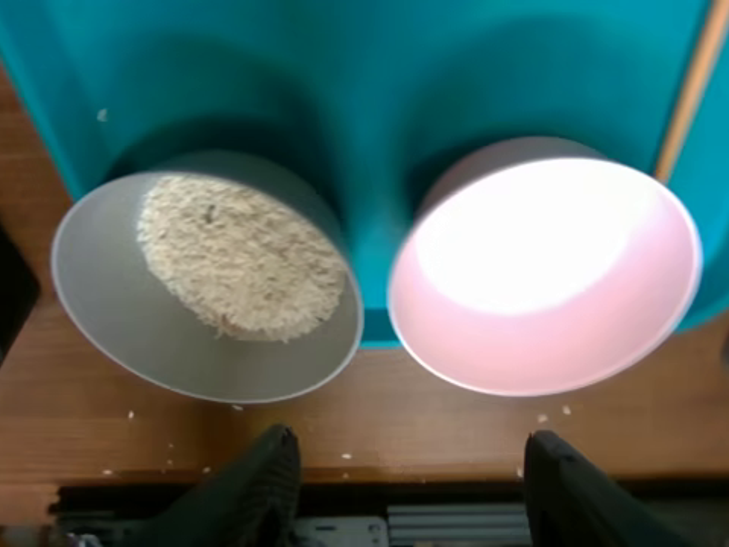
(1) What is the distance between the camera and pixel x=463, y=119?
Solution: Somewhere near 19 cm.
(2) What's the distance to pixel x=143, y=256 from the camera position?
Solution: About 23 cm.
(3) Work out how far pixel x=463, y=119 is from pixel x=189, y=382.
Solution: Somewhere around 17 cm.
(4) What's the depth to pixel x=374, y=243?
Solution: Looks like 23 cm.
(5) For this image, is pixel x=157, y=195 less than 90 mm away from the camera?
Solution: no
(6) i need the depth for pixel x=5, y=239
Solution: I'd say 25 cm.
